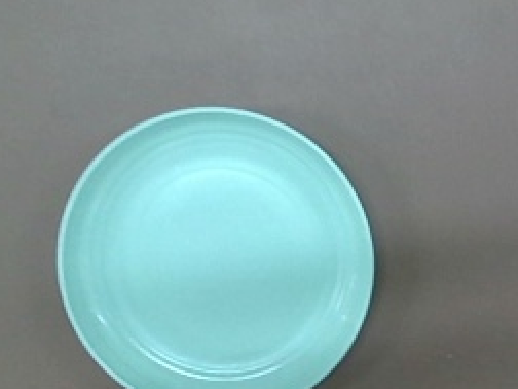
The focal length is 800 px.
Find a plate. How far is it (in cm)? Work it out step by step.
Location: (216, 245)
Edges: (58, 262), (373, 262)
Span in the image = 373 - 58 = 315 px
Physical span ≈ 19.6 cm
Distance = focal length · physical span / span in the image = 800 · 19.6 / 315 = 49.8 cm
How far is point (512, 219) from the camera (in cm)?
52.4
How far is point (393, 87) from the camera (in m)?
0.511
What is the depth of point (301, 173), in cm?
50.5
